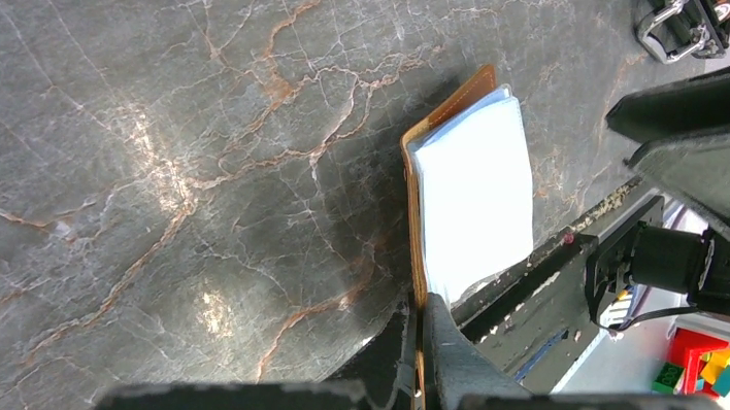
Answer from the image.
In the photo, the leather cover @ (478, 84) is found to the right of the gripper.
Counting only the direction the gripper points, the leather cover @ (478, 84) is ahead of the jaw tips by 0.121 meters.
